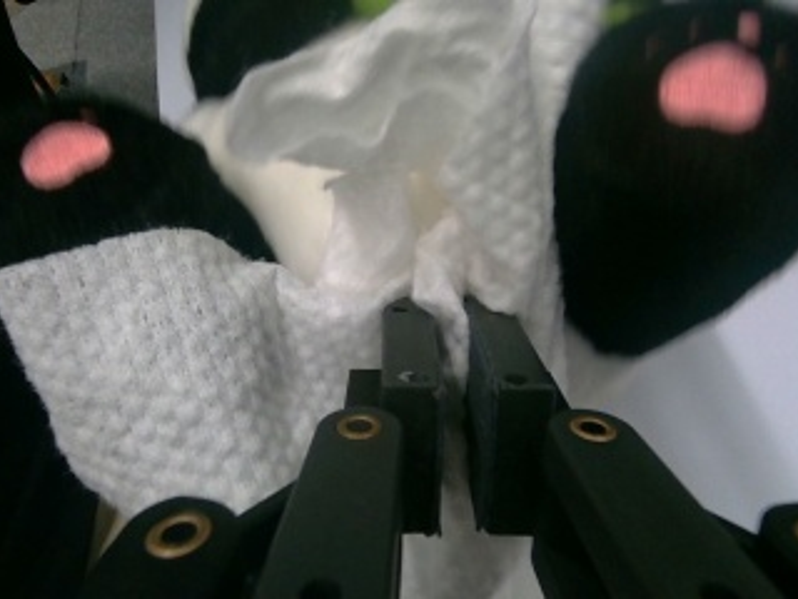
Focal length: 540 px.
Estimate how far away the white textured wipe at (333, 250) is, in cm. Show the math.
Real size ≈ 11.0 cm
Edges: (26, 369), (549, 167)
Size in the image = √((549 − 26)² + (369 − 167)²) = 561 px
Depth = focal length × real size / size in the image = 540 × 11.0 / 561 = 10.6 cm
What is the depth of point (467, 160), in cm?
9.6
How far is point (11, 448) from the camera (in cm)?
26.3
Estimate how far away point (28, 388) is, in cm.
27.6
